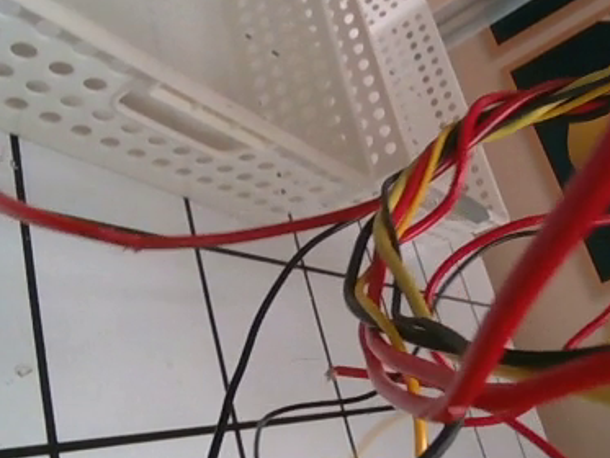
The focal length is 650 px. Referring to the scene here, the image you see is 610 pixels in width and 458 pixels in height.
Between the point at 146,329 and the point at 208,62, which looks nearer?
the point at 146,329

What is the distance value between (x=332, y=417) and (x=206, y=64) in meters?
0.245

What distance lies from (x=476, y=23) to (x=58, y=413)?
0.799 metres

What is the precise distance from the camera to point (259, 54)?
1.528 feet

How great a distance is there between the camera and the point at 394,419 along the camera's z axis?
1.415 feet

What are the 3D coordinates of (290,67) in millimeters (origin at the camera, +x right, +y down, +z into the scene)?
(-9, -108, 444)

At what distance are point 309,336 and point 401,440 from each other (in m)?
0.107

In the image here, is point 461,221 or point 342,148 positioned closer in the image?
point 342,148

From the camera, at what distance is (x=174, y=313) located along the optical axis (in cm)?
32.2

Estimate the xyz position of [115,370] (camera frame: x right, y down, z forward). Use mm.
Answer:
(-80, 61, 280)

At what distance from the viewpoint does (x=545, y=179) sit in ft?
2.645

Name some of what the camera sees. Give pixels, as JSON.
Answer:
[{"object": "knot", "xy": [409, 334]}]

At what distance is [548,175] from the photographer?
0.805 metres

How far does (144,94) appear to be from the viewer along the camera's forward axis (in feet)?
0.874

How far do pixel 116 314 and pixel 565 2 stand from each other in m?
0.758

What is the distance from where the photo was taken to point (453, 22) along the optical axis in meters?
0.894

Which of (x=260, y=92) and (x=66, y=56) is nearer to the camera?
(x=66, y=56)

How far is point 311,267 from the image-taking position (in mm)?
446
